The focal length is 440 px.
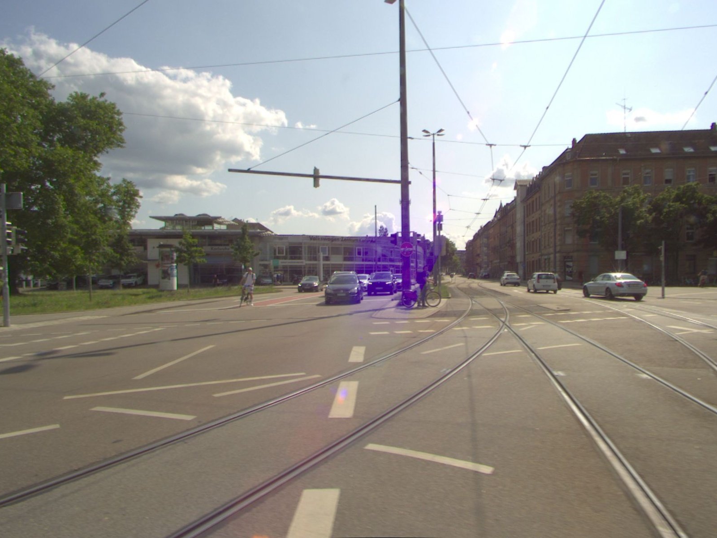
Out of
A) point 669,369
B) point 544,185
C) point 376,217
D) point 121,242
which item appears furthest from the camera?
point 376,217

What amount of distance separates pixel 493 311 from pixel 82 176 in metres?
32.8

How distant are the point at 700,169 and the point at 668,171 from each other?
362 centimetres

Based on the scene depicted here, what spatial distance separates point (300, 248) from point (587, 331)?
62.5m

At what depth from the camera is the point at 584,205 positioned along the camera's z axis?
156 ft

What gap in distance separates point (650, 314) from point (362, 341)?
12.0m

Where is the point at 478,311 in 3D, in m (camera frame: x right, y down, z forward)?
(4.66, 1.58, 16.76)

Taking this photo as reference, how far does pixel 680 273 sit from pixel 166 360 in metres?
63.6

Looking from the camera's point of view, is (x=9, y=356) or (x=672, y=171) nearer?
(x=9, y=356)

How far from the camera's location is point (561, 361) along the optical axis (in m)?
7.32

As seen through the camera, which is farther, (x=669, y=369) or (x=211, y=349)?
(x=211, y=349)

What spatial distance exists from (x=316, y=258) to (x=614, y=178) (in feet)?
141

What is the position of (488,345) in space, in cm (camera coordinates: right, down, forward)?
(271, 153, 899)

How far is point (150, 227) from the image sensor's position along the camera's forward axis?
62806mm

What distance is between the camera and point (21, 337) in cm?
1098

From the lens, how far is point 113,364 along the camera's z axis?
7447 mm

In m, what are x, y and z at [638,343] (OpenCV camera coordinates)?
(6.05, 1.55, 9.13)

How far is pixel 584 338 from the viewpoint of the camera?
9875 mm

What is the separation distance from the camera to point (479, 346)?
8933 millimetres

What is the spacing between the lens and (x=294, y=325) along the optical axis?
502 inches

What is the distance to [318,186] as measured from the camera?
2048cm

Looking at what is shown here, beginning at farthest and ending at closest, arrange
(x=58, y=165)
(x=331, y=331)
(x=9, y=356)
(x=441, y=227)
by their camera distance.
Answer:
(x=58, y=165) > (x=441, y=227) > (x=331, y=331) > (x=9, y=356)

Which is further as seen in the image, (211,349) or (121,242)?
(121,242)
